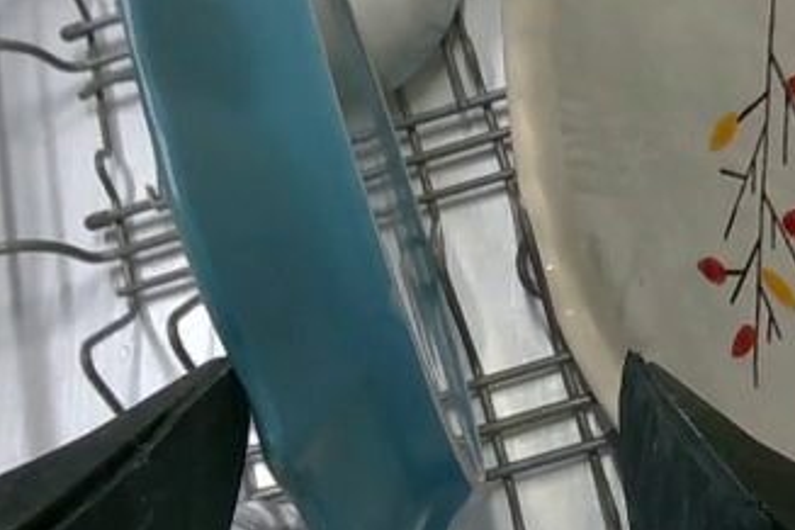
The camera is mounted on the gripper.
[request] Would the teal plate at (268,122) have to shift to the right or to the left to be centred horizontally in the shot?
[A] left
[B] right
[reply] [B] right
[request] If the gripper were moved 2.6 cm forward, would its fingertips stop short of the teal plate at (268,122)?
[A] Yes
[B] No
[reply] [A] Yes
